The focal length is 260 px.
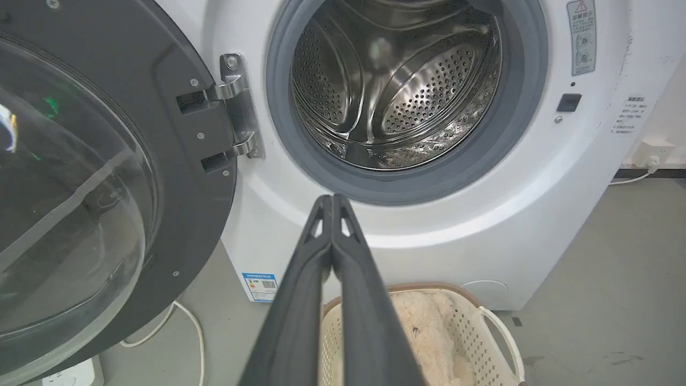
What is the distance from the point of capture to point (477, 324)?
0.449m

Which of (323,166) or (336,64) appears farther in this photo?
(336,64)

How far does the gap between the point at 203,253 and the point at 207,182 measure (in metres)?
0.109

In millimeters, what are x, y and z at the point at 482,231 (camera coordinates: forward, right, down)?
(417, 232, 74)

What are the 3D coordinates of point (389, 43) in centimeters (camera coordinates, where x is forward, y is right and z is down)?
(62.5, 12.3, -34.3)

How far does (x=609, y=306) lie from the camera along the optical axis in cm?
57.2

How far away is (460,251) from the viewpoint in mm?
447

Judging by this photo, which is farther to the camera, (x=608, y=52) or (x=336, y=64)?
(x=336, y=64)

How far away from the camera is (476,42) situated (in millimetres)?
619

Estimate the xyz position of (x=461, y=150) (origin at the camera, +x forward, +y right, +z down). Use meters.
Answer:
(0.416, 0.198, -0.057)

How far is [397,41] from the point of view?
2.040 ft

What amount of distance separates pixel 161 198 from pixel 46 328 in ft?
0.602

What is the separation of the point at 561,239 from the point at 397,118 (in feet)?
1.528

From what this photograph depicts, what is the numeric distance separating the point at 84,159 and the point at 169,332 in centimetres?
57.5

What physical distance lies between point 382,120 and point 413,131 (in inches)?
3.71

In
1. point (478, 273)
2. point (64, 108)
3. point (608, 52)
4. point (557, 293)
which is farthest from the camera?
point (557, 293)

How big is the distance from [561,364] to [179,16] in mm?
844

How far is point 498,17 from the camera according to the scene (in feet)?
0.967

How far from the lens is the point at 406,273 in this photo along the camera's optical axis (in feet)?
1.623

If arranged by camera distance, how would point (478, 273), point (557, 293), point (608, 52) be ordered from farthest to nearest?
point (557, 293) > point (478, 273) > point (608, 52)

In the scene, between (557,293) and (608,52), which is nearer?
(608,52)

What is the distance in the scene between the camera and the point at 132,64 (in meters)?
0.229

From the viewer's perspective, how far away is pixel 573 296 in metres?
0.600
